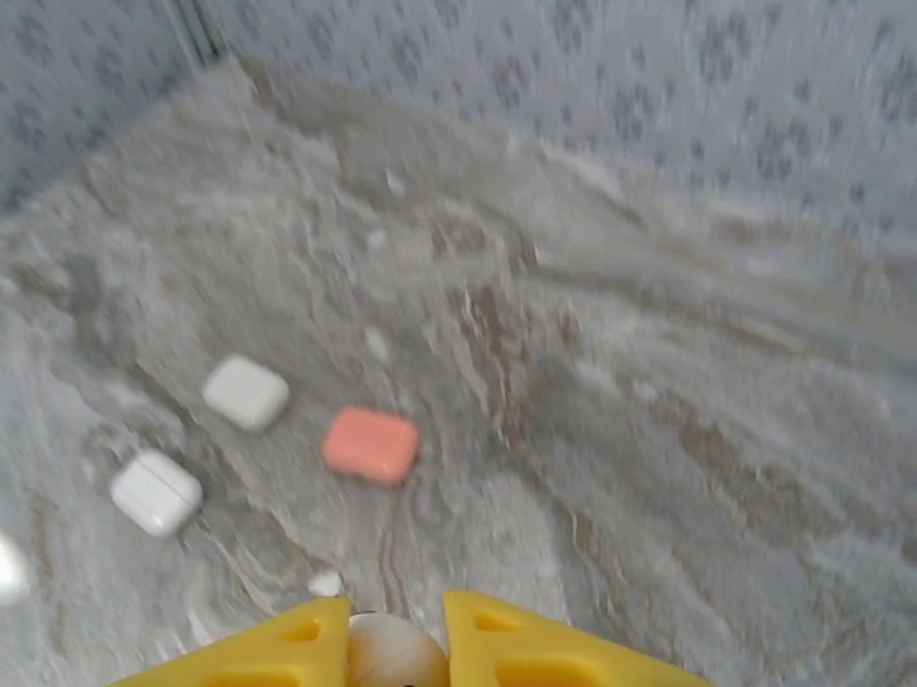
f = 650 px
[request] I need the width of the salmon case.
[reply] 2 in
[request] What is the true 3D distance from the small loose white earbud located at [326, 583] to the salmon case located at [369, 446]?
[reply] 3 in
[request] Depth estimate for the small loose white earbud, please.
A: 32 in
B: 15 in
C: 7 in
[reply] B
